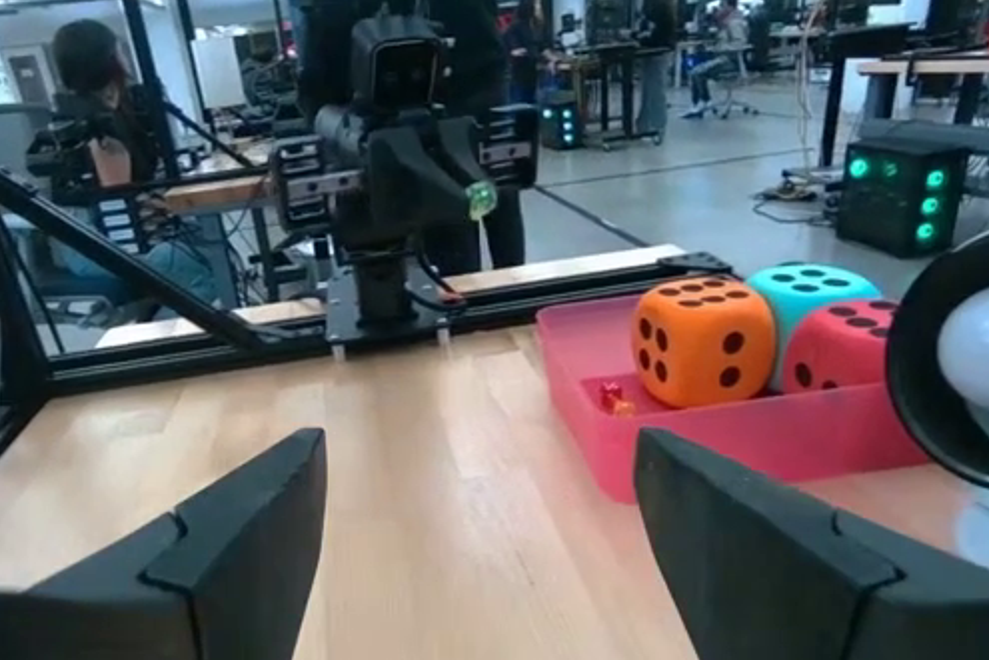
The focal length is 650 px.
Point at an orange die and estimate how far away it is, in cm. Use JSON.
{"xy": [704, 339], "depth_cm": 45.5}
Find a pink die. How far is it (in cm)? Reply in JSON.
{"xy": [834, 359], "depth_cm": 40.9}
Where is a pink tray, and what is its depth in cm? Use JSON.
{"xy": [812, 437], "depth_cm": 38.7}
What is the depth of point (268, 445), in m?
0.517
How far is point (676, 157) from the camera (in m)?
4.945
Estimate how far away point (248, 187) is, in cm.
178.7
